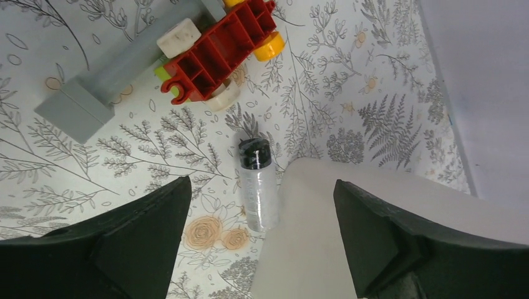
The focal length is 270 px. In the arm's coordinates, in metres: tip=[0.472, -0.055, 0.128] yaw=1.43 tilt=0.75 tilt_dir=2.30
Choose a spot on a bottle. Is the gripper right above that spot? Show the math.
Bottle: at (257, 165)
Where the gripper would land: (198, 138)
Gap right in the picture ≈ 0.043 m
Gap up in the picture ≈ -0.023 m
Picture right, in the arm's axes = (cos(yaw), sin(yaw)) = (cos(1.43), sin(1.43)) = (0.140, 0.990)
Picture up, in the arm's axes = (-sin(yaw), cos(yaw)) = (-0.990, 0.140)
Move = gap right · picture right + gap up · picture up = 0.043 · (0.140, 0.990) + (-0.023) · (-0.990, 0.140) = (0.029, 0.039) m
Target = tip + move = (0.472, -0.055) + (0.029, 0.039) = (0.501, -0.016) m
Distance to move = √(0.029² + 0.039²) = 0.049 m
Lined up (within 0.02 m)? 0.049 ≥ 0.02, so no
